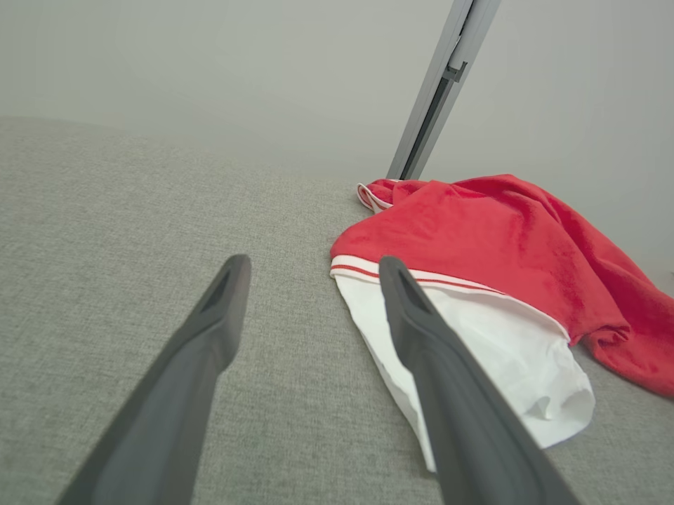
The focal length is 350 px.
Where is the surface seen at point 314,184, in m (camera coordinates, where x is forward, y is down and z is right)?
(0.372, -0.075, -0.025)

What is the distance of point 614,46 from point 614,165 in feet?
0.816

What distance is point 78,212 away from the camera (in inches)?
9.25

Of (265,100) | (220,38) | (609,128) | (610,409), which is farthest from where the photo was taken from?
(609,128)

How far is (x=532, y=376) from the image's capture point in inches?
7.94

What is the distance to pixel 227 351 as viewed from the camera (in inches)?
3.15

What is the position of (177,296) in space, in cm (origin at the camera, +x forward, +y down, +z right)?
(19.8, 2.6, -9.4)

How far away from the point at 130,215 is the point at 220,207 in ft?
0.220

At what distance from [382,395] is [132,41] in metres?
0.679

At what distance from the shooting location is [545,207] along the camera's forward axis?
33.3 cm

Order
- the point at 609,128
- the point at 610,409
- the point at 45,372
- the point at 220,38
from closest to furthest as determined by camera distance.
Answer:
the point at 45,372
the point at 610,409
the point at 220,38
the point at 609,128

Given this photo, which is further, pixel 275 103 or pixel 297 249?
pixel 275 103

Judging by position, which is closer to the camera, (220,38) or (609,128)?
(220,38)

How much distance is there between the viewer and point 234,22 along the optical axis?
541 millimetres

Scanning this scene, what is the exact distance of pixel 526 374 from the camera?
0.664ft

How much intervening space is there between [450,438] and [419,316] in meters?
0.026

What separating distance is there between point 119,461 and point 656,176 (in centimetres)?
103.1

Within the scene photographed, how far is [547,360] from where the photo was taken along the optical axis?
212mm

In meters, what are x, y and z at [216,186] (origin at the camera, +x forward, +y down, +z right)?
(0.312, -0.061, -0.112)

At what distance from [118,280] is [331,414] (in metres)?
0.143

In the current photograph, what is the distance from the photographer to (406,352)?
0.083 m

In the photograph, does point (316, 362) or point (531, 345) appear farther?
point (531, 345)

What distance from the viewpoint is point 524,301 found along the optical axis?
0.810ft
